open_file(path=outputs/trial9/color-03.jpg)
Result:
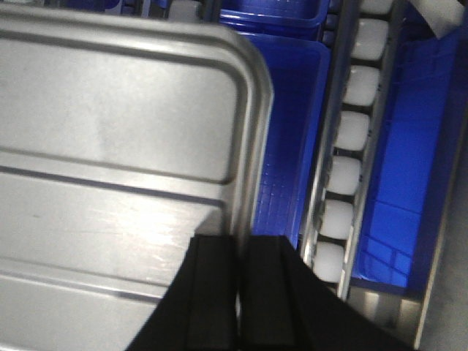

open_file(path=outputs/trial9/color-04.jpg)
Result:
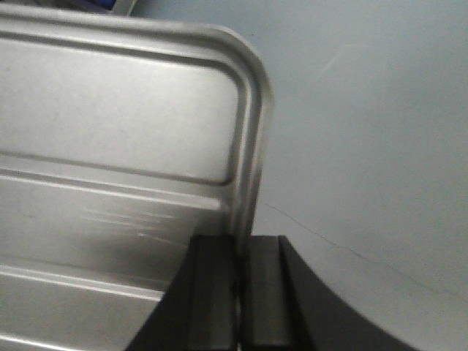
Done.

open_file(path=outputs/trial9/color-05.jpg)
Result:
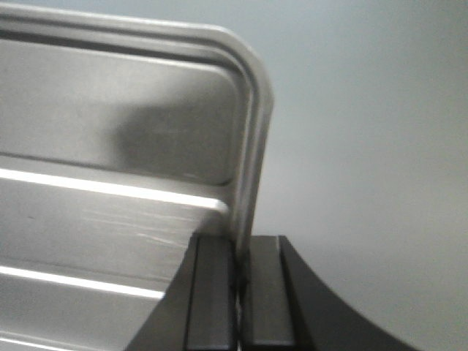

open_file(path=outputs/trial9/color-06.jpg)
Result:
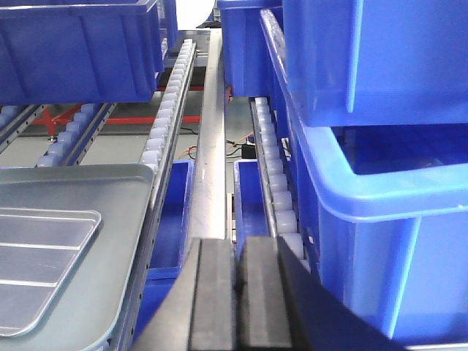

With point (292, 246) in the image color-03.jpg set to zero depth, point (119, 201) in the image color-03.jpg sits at 2.1 cm.
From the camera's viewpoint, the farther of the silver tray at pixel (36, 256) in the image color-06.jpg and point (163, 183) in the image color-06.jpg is point (163, 183) in the image color-06.jpg.
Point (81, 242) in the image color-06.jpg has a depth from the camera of 37.0 cm.
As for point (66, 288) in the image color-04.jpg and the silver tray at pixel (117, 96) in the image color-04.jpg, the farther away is point (66, 288) in the image color-04.jpg.
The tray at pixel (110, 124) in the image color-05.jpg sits 11.5 cm from the camera.
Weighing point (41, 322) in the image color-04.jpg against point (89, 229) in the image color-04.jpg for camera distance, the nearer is point (89, 229) in the image color-04.jpg.
